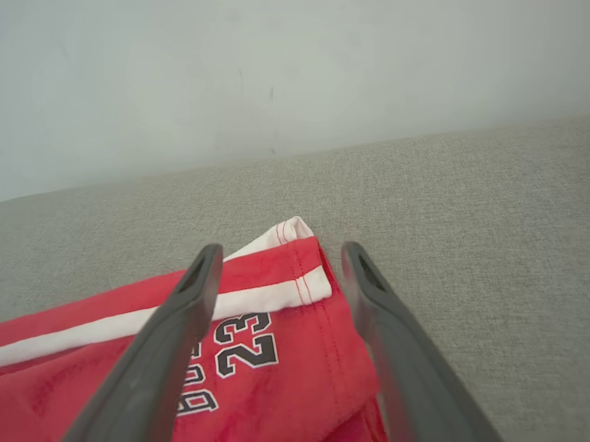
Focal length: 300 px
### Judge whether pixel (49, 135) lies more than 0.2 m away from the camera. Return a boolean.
True

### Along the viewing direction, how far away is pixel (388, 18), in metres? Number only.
0.348

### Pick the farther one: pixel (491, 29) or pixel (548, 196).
pixel (491, 29)

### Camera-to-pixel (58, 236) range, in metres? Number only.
0.330

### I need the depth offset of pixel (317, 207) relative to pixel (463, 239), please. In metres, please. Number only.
0.057

